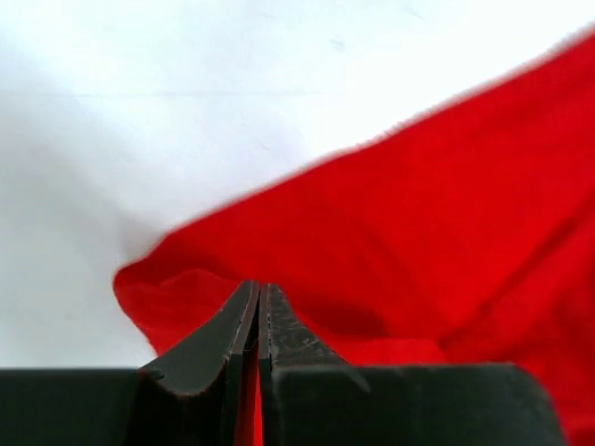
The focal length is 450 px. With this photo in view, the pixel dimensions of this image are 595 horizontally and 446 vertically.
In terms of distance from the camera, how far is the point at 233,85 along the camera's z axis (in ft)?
0.630

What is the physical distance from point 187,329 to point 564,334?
0.584 feet

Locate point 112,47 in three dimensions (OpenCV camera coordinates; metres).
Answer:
(-0.077, -0.073, 0.185)

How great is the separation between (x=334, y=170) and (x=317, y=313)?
0.213 feet

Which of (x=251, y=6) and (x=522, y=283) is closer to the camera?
(x=251, y=6)

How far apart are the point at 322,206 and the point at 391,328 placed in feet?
0.217

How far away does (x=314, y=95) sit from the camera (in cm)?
19.6

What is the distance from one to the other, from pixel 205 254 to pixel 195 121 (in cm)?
5.8

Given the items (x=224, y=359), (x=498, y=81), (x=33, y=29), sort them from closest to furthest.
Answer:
(x=224, y=359), (x=33, y=29), (x=498, y=81)

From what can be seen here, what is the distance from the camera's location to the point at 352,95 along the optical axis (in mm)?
198

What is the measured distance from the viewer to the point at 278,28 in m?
0.192

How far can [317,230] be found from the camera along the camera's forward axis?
0.661ft

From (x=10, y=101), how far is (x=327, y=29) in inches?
5.39

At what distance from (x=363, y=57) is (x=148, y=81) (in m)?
0.092

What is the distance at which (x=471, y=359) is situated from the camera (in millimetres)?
215

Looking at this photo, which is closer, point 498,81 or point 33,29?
point 33,29

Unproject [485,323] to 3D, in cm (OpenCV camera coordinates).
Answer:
(8.9, 4.7, 21.2)

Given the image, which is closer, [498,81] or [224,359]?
[224,359]

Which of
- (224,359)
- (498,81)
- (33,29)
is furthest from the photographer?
(498,81)

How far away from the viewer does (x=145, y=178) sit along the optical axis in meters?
0.192

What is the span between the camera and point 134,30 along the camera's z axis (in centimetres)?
18.6

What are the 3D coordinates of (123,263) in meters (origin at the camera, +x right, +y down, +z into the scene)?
(-0.077, 0.018, 0.194)

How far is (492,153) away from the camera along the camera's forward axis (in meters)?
0.205
